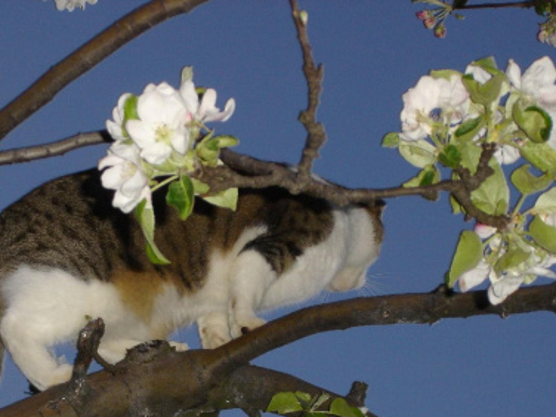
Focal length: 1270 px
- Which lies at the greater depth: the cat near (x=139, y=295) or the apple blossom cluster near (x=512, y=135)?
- The cat.
